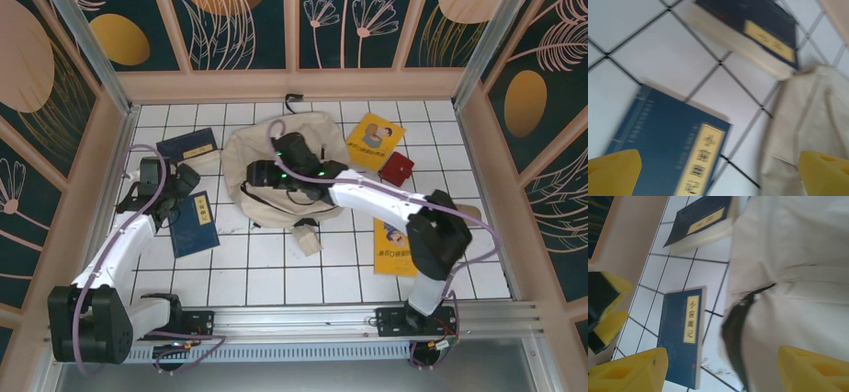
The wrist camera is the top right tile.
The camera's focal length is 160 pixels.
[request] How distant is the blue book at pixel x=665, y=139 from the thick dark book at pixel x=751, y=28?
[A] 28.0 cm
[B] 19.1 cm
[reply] B
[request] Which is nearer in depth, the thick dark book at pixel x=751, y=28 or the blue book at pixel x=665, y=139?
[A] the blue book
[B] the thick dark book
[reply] A
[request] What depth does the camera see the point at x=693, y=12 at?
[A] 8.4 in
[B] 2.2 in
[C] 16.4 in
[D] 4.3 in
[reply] A
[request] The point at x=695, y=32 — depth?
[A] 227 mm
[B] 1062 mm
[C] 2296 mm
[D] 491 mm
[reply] A
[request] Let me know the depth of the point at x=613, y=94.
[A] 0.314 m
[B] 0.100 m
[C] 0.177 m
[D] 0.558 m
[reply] C
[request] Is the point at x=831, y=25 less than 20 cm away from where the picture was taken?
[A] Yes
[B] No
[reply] B
